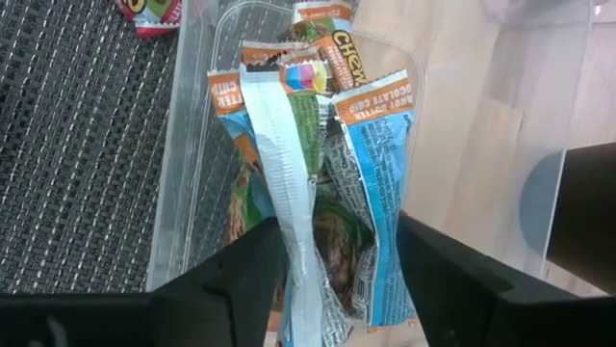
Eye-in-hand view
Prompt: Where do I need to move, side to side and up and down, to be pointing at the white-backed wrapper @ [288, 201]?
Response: left: 1.8 cm; up: 1.2 cm

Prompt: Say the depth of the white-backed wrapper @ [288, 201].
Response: around 10.1 cm

